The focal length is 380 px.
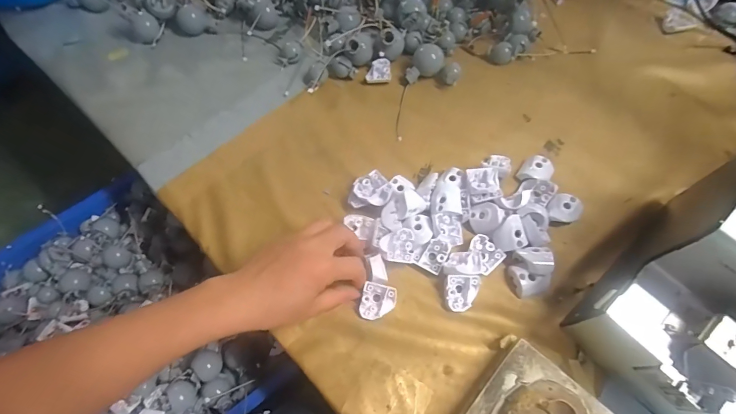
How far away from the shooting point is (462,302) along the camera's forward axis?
34.1cm

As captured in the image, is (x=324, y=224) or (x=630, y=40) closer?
(x=324, y=224)

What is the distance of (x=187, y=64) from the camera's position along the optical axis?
0.486 metres

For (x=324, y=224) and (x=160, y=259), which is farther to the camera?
(x=160, y=259)

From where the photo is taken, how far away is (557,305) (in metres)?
0.343

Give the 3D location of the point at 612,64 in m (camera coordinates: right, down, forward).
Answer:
(0.321, -0.187, 0.492)

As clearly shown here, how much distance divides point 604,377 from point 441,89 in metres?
0.348

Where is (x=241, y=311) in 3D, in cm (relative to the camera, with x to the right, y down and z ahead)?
(-9.4, 7.8, 28.1)

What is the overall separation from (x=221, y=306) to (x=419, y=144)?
26.8 cm

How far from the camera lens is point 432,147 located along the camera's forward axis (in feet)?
1.405

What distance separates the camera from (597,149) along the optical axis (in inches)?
16.79

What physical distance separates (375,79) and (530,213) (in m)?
0.242

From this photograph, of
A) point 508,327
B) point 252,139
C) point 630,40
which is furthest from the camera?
point 630,40

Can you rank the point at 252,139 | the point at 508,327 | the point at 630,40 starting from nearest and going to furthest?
1. the point at 508,327
2. the point at 252,139
3. the point at 630,40

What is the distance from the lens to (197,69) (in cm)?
48.1

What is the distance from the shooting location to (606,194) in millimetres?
395

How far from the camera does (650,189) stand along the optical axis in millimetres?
394

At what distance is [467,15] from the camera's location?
510mm

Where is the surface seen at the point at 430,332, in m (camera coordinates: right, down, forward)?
(0.056, 0.112, 0.335)

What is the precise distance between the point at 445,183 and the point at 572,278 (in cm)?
14.9

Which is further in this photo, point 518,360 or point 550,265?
point 550,265

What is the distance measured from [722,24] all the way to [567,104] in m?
0.288

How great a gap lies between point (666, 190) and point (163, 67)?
23.86 inches
